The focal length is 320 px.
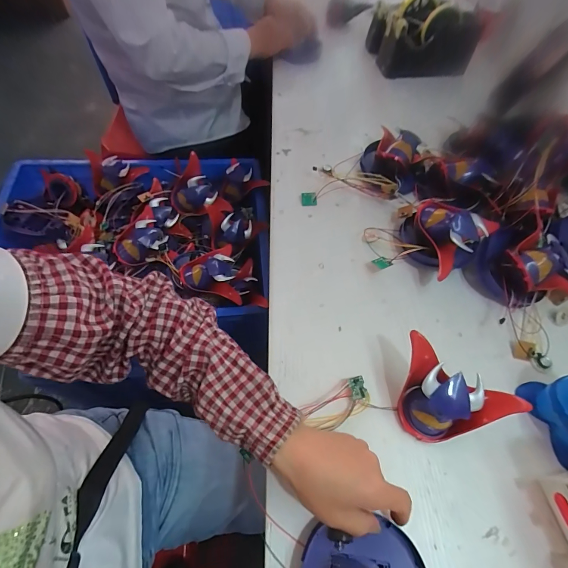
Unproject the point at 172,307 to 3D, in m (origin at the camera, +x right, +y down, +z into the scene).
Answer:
(-0.107, 0.023, 0.313)

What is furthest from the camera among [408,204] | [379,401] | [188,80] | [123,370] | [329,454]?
[188,80]

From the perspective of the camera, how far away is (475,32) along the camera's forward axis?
2.311ft

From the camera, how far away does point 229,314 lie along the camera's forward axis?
22.34 inches

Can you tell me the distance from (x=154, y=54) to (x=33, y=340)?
1.855 ft

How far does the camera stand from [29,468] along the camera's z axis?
0.21 m

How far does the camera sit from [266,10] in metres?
0.74

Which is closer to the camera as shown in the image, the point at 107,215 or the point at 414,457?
the point at 414,457

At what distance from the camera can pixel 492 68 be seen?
0.76m

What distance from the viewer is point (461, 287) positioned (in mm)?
448

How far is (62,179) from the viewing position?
0.65 meters

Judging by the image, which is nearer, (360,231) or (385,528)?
(385,528)

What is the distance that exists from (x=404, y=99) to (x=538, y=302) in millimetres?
613

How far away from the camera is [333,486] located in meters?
0.26

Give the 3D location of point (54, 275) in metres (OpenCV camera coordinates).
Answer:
(-0.178, -0.006, 0.256)

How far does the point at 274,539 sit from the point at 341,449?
11.5 cm

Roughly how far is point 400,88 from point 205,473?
0.90 meters

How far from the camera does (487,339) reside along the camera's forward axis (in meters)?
0.41

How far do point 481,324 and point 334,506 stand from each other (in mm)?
305

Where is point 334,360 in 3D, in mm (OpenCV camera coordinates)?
(64, 95, 396)

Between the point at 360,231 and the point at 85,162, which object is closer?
the point at 360,231

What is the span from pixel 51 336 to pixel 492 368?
0.47 m

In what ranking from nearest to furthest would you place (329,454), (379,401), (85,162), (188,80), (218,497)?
(329,454) → (379,401) → (218,497) → (188,80) → (85,162)
